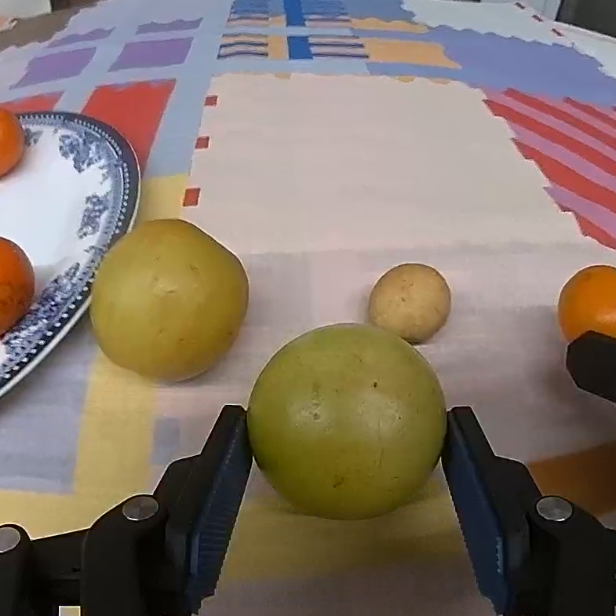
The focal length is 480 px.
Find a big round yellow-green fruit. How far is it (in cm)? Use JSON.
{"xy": [344, 411], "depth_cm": 9.5}
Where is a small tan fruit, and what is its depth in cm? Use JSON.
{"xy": [410, 301], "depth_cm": 15.6}
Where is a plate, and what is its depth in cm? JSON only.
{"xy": [70, 180], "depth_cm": 20.6}
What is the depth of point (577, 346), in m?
0.138
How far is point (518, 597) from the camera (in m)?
0.063
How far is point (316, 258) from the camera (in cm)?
19.4
